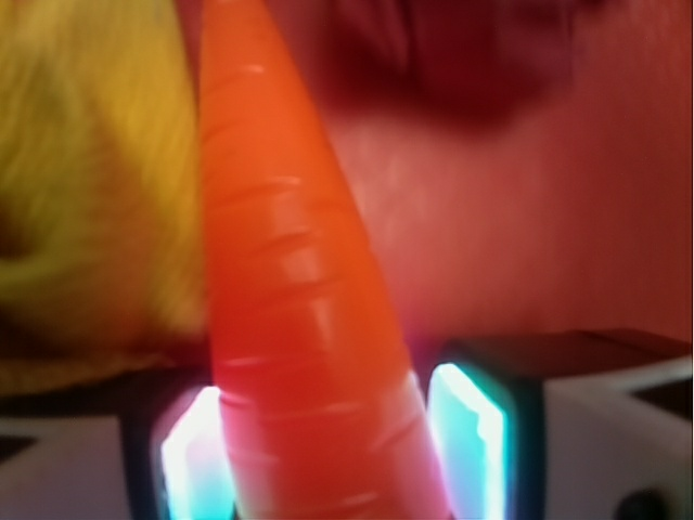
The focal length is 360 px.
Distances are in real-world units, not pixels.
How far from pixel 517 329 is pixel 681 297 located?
0.04m

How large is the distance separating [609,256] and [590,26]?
52 mm

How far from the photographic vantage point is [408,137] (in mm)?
70

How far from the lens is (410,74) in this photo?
0.07 m

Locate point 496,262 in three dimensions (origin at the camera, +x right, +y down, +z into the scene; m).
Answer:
(0.034, -0.001, 0.072)

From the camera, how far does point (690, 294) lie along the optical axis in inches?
2.99

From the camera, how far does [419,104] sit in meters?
0.07

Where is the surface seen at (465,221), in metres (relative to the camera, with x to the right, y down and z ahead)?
(0.027, -0.009, 0.071)

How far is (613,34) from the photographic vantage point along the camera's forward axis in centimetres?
7.2

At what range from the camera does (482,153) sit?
7.1 centimetres

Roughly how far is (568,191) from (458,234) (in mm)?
27

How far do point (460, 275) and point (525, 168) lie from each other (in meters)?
0.03

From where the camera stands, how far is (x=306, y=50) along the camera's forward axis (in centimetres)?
6.8

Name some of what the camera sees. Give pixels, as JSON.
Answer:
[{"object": "orange carrot", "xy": [293, 271]}]

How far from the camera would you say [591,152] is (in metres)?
0.07
